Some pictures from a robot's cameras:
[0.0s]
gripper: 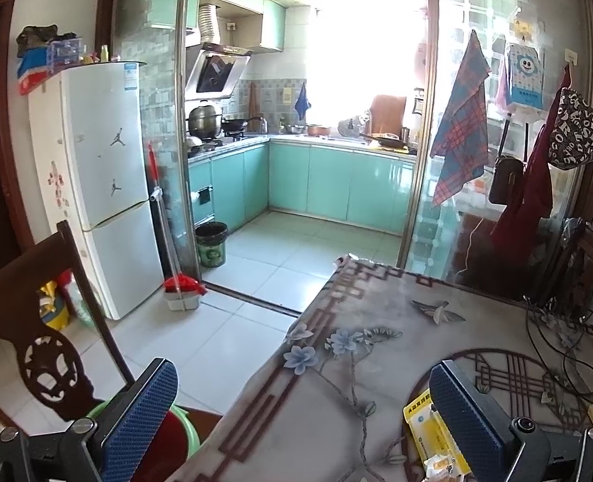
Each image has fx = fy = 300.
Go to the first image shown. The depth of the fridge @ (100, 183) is 1.28 m.
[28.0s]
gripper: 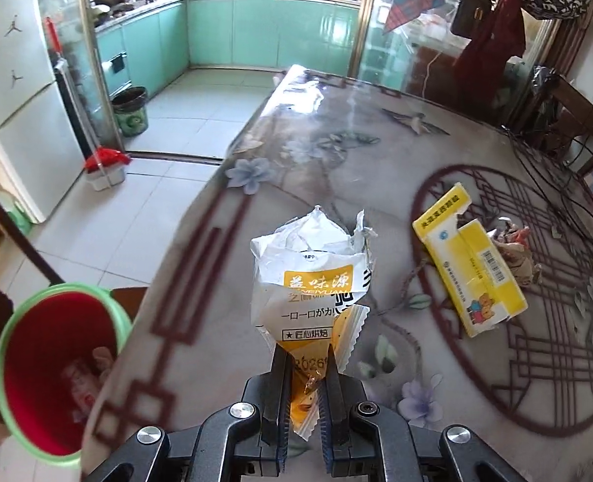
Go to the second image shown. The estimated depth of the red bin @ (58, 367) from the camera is 0.34 m.
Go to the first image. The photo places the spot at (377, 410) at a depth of 0.39 m.
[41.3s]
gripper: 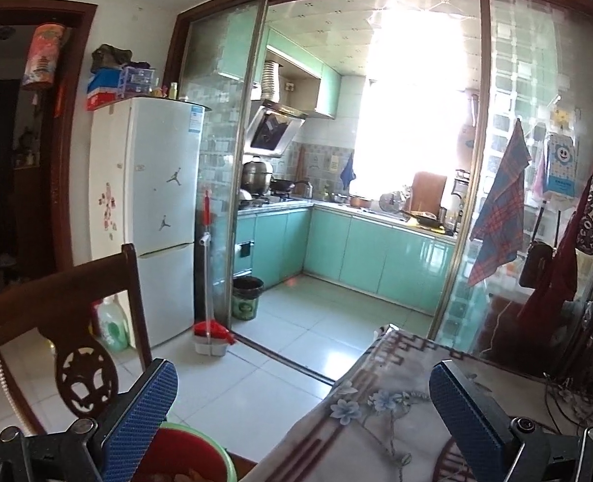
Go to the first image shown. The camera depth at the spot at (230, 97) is 2.74 m.
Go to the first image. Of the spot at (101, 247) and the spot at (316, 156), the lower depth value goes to the spot at (101, 247).
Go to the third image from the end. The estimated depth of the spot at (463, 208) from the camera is 1.08 m.
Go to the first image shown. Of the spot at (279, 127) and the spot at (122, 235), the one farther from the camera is the spot at (279, 127).
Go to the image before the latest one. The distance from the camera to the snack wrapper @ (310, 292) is 0.08 m.
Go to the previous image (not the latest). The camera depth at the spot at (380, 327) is 0.24 m.
